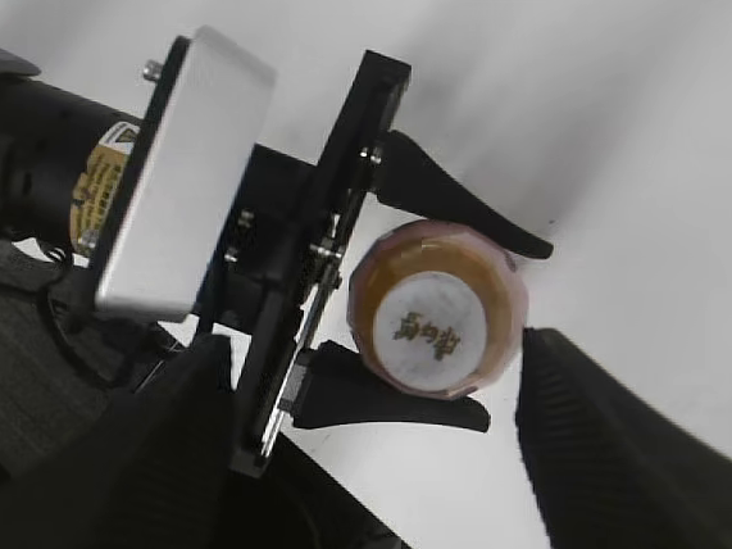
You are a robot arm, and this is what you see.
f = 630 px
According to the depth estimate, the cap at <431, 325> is 16.0 cm from the camera.
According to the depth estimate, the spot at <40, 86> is 23.1 cm from the camera.
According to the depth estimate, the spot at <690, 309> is 34.9 cm from the camera.
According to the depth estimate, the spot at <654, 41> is 34.1 cm from the camera.
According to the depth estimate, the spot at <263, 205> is 20.5 cm from the camera.
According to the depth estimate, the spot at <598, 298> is 35.7 cm from the camera.
